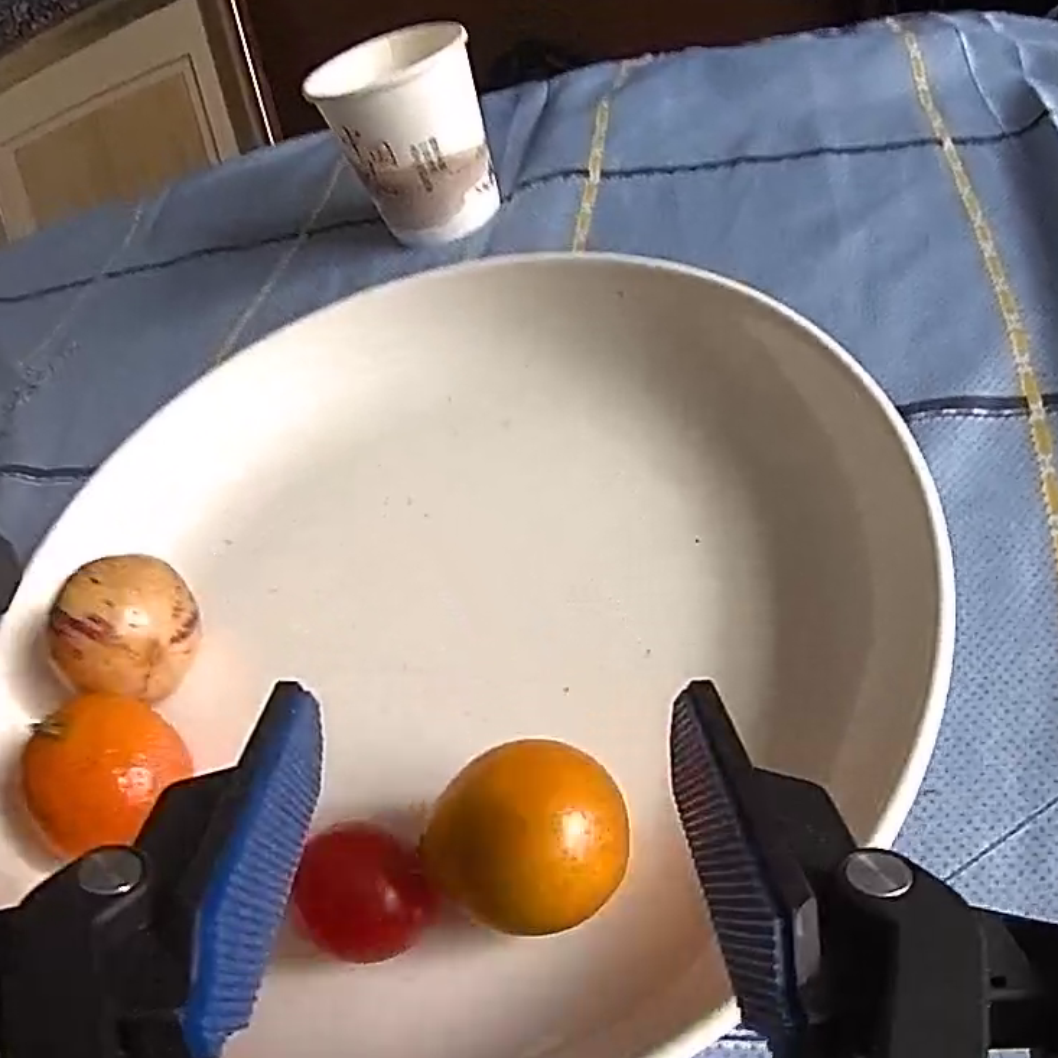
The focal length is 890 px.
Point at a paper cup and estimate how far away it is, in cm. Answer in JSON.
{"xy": [412, 130], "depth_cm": 34.2}
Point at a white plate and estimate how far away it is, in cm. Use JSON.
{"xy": [567, 435], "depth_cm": 26.4}
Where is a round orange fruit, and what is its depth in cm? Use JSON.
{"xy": [524, 837], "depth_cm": 14.5}
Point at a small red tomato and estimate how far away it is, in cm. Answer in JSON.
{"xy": [364, 888], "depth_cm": 15.5}
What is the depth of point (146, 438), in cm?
28.2
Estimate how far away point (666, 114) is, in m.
0.39
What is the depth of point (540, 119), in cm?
42.4
